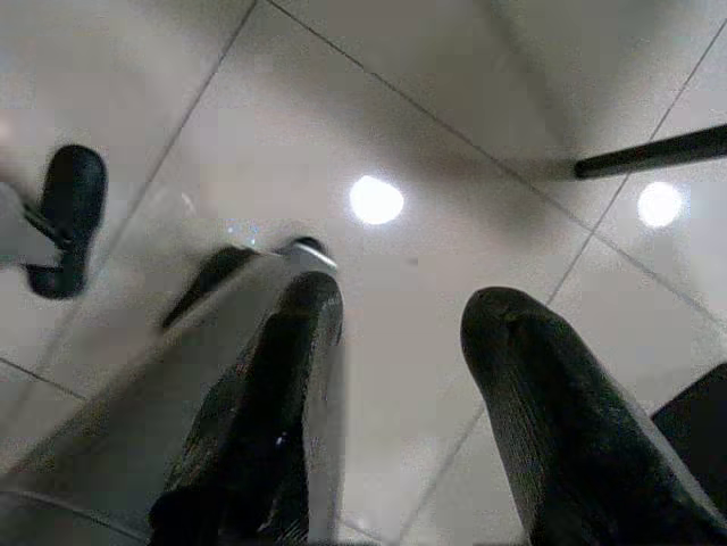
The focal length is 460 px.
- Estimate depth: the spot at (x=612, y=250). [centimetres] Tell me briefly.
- About 66.4 centimetres from the camera.
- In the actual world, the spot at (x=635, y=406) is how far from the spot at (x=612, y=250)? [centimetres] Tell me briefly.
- Looks like 68.3 centimetres.
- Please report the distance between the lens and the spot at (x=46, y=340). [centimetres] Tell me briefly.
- Roughly 59.2 centimetres.
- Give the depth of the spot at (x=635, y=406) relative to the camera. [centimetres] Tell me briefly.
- It's 6.3 centimetres away.
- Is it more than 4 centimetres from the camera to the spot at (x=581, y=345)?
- yep
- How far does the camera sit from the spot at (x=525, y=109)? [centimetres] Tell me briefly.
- It's about 60.2 centimetres away.
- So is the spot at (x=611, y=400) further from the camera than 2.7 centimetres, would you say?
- yep
